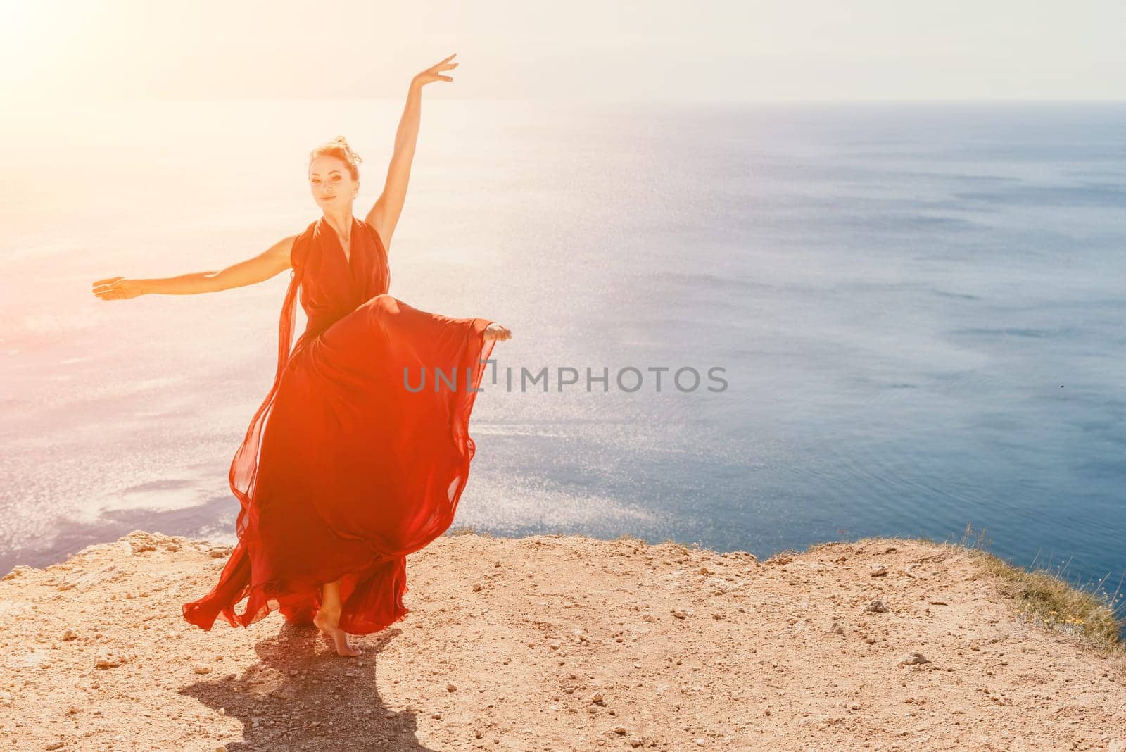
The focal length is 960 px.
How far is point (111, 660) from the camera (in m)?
5.926
